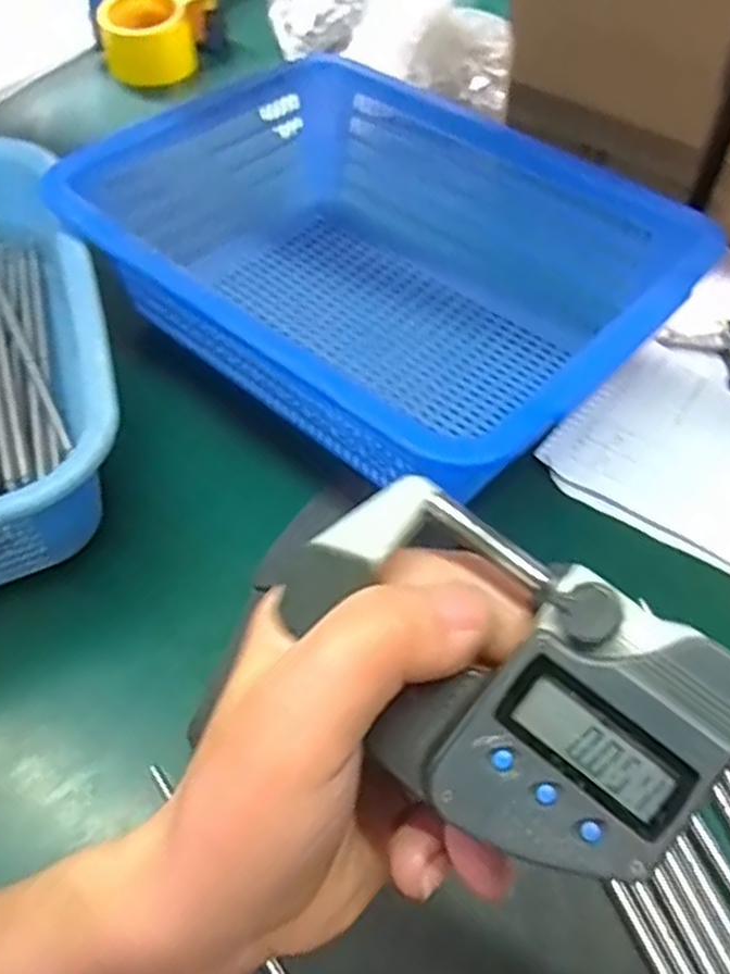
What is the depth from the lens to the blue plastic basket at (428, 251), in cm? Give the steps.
Edges: (113, 134), (537, 445)
Real span across the line of sight ≈ 35.0 cm
Apparent span = sqrt((537 - 113)^2 + (445 - 134)^2) = 526 px
Focal length ≈ 810 px
Distance = focal length * real span / apparent span = 810 * 35.0 / 526 = 53.9 cm
